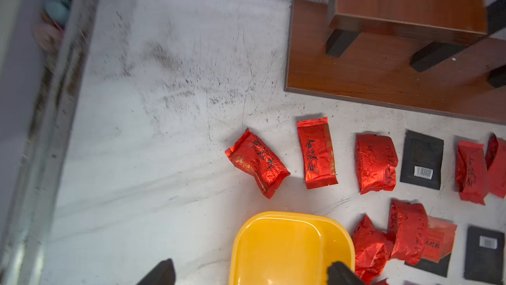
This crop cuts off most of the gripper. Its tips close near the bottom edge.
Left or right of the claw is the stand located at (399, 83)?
right

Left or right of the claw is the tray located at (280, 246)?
right

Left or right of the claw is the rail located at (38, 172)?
left

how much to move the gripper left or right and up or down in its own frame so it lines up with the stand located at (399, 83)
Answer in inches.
10.2 inches right and 2.1 inches up

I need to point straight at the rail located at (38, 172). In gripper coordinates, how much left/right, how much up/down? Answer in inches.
13.1 inches left and 2.3 inches down

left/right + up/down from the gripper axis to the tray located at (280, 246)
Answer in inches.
1.7 inches right and 6.4 inches down

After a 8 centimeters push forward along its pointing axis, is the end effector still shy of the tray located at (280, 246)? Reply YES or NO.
YES

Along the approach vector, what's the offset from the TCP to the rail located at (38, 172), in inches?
7.7 inches

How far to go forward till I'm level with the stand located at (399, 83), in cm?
29.8 centimeters

